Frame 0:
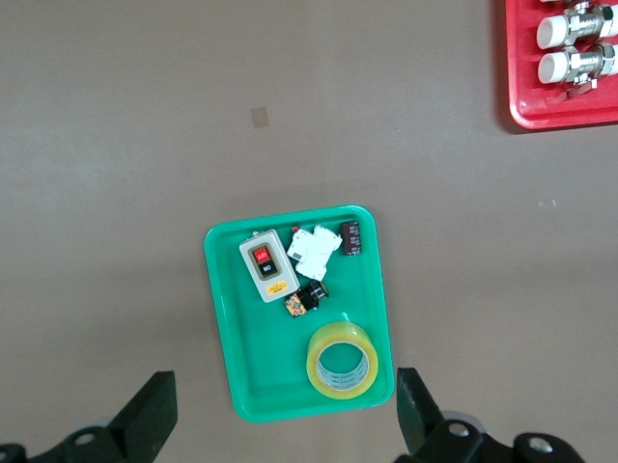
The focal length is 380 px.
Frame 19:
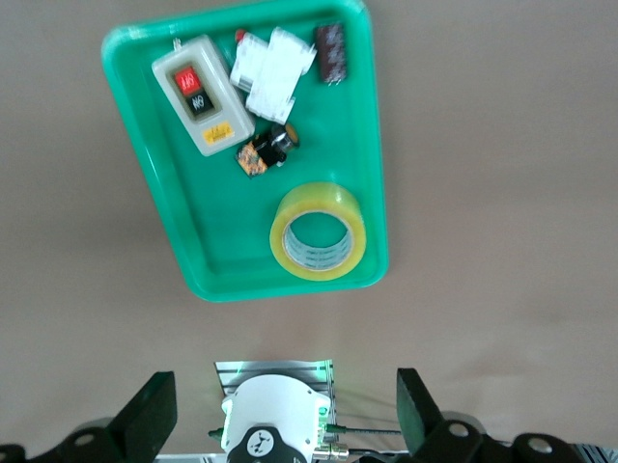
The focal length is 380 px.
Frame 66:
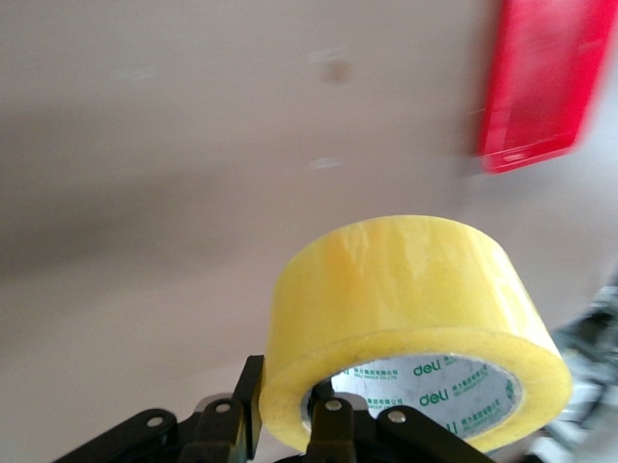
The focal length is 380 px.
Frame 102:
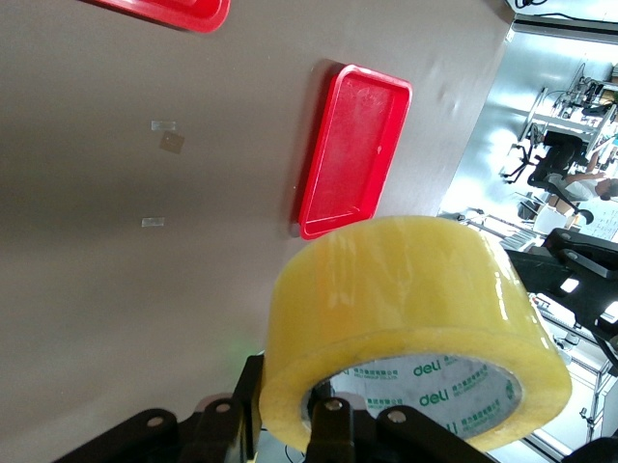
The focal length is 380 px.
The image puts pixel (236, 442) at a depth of 10.5 cm.
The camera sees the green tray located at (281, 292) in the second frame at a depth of 49.0 cm.
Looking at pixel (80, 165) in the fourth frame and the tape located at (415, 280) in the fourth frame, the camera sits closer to the tape located at (415, 280) in the fourth frame.
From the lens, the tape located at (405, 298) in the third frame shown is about 10.1 cm away.
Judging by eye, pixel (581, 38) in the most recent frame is 103.1 cm from the camera.
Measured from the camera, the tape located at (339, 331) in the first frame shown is 56.9 cm away.
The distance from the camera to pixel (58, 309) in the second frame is 55.1 cm.
